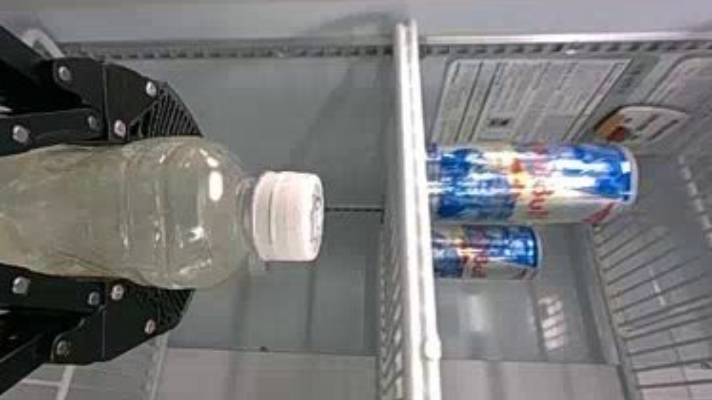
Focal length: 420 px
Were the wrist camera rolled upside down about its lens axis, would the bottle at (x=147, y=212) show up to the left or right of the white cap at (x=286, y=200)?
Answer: right
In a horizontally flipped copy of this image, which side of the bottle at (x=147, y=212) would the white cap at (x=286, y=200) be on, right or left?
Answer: left
